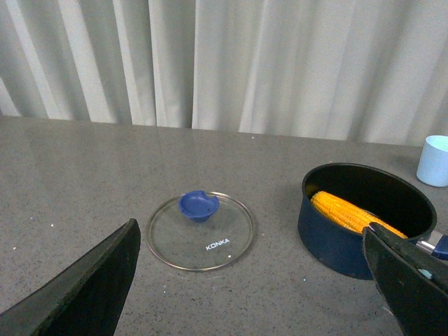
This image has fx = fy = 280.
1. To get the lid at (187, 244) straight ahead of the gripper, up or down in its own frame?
For pointing at the lid at (187, 244), the required vertical shift in gripper coordinates is down.
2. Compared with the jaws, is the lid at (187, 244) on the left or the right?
Confirmed: left.
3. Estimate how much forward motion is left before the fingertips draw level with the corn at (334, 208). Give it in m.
I'd say 0.246 m.
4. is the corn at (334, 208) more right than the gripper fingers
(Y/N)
Y.
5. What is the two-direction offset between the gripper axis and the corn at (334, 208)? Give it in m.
Move 0.153 m to the right and 0.178 m down.
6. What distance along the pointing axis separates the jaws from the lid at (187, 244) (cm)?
22.9 cm ahead.
